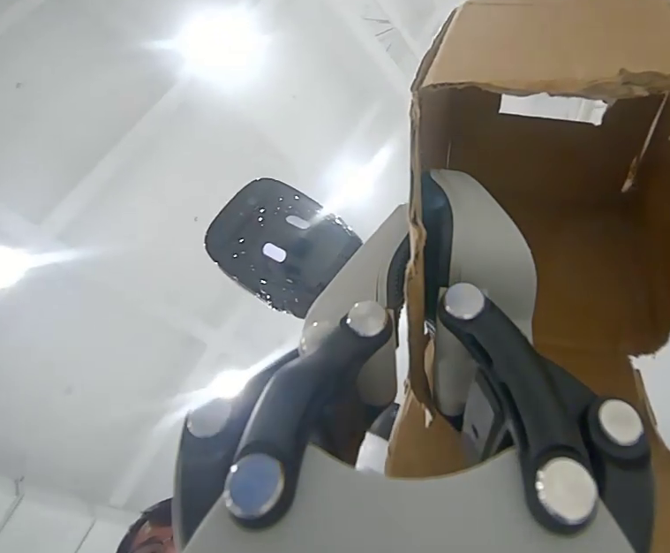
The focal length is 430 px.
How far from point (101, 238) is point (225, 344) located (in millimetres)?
1391

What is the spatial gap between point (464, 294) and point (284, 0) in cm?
441.2

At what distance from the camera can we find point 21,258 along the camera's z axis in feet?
12.122

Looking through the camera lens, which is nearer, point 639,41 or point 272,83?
point 639,41

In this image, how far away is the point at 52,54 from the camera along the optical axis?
334.1cm

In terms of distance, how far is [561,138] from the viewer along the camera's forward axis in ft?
0.501

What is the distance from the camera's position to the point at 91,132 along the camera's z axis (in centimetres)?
353.8

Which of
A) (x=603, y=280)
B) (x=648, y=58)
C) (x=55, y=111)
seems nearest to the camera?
(x=648, y=58)

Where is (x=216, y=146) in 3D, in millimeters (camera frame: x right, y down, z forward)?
(-991, -1138, 3811)

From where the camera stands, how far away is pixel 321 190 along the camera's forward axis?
13.536 ft

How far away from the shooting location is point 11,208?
11.688 ft

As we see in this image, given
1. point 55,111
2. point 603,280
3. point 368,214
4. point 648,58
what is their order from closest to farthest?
point 648,58
point 603,280
point 55,111
point 368,214

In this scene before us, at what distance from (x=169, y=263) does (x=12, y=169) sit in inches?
54.21

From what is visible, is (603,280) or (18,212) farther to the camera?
(18,212)

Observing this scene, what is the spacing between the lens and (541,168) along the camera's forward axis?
166 millimetres

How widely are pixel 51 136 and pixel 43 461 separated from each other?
8.972ft

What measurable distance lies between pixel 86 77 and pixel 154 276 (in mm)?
1707

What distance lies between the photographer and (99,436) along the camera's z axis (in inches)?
164.51

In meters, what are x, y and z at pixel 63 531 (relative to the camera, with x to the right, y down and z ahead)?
(-2.355, 2.245, 4.343)

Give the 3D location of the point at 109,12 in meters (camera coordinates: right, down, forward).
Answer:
(-1.816, -2.098, 3.357)

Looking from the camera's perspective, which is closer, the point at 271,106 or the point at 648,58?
the point at 648,58

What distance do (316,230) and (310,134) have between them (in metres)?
3.649

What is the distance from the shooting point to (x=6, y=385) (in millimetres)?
3925
